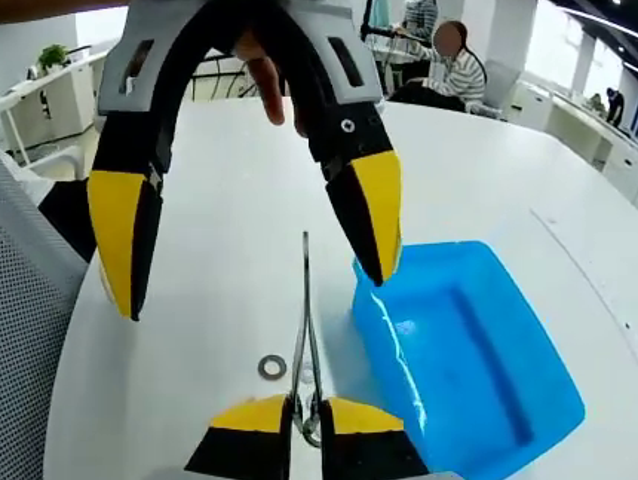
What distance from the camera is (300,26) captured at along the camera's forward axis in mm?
107

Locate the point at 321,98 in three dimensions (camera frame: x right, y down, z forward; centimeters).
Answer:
(0.1, -5.3, 11.0)

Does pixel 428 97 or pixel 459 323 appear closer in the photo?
pixel 459 323

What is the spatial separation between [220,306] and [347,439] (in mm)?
177

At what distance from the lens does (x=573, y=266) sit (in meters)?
0.311

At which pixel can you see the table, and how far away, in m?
[221, 281], 0.249 m

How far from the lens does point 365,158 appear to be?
110mm

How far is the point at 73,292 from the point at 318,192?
0.945 feet

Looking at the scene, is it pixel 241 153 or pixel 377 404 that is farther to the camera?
pixel 241 153

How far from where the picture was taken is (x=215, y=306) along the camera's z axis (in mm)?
229

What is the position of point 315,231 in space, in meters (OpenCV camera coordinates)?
(-0.004, -0.009, 0.309)

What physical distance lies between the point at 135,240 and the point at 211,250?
19.3 centimetres

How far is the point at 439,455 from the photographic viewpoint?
0.499ft

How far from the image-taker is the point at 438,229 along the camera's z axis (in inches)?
13.12

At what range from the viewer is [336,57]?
0.112 metres

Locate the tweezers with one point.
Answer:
(306, 318)

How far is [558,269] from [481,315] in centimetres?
17.9

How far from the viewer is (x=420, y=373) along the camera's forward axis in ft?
0.651

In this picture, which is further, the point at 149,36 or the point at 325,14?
the point at 325,14
